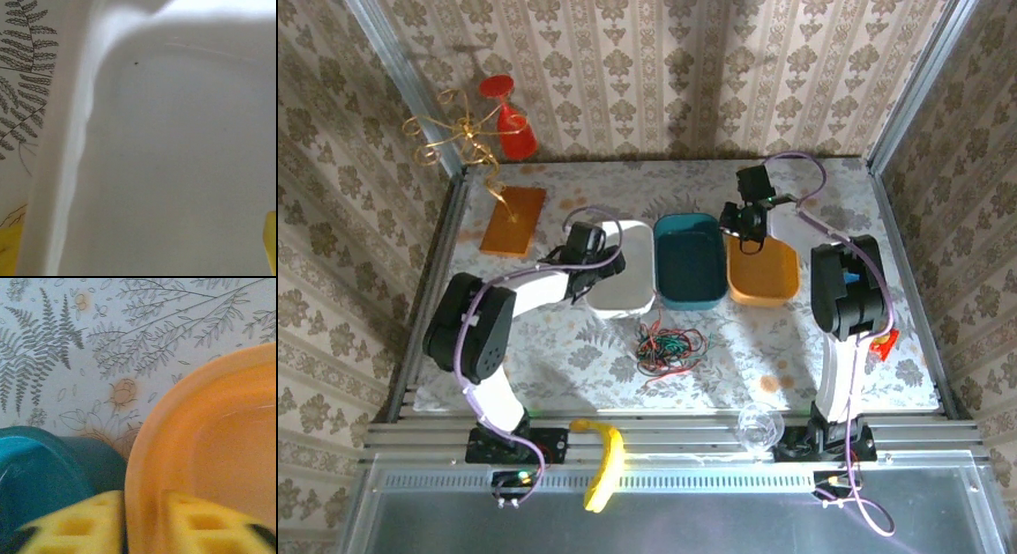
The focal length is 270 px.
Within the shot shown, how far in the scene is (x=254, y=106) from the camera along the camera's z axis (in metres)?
0.152

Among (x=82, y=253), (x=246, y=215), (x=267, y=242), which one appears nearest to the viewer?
(x=267, y=242)

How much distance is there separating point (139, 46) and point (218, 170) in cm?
7.6

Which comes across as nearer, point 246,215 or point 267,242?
point 267,242

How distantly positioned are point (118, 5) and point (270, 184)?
4.87 inches

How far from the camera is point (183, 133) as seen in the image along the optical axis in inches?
5.49

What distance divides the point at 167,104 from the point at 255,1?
2.71 inches

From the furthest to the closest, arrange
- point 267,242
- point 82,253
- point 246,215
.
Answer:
point 246,215 → point 82,253 → point 267,242

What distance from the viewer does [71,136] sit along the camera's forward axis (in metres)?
0.126

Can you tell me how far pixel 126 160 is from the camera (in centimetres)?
13.1

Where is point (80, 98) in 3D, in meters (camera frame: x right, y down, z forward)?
(-0.026, -0.018, 0.128)

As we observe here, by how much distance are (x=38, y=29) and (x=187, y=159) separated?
94 millimetres

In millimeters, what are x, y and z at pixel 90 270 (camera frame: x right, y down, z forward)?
(-20, 57, 121)

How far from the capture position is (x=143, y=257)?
12.7cm

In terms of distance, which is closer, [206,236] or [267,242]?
[267,242]

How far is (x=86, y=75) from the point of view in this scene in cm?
12.9

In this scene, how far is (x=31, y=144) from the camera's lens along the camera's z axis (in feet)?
0.395

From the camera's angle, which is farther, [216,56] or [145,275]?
[216,56]

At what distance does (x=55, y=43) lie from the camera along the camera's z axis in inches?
5.04

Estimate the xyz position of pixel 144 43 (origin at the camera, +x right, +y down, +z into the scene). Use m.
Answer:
(0.004, -0.049, 0.140)

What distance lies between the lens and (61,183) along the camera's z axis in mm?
122

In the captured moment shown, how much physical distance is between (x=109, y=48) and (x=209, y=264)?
0.117m

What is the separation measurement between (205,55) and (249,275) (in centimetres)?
11.8
